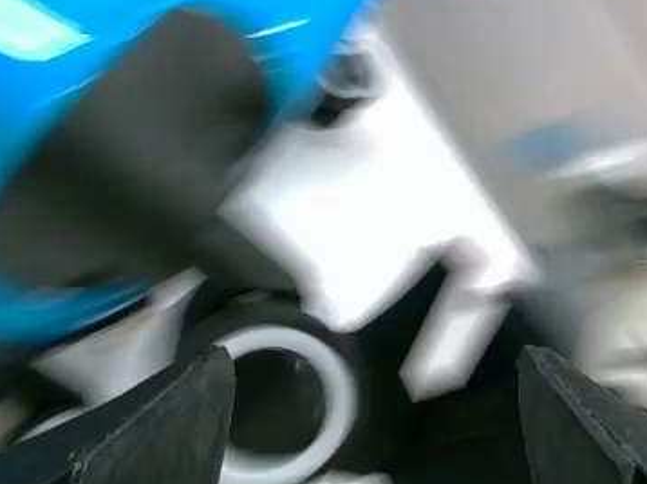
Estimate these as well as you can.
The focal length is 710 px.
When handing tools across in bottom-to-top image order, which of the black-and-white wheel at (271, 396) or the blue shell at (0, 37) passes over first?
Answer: The black-and-white wheel
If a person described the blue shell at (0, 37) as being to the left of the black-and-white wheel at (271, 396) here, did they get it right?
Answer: Yes
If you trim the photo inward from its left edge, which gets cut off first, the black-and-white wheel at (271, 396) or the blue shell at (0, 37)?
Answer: The blue shell
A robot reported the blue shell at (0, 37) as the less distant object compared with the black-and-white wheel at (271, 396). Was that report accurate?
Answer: Yes
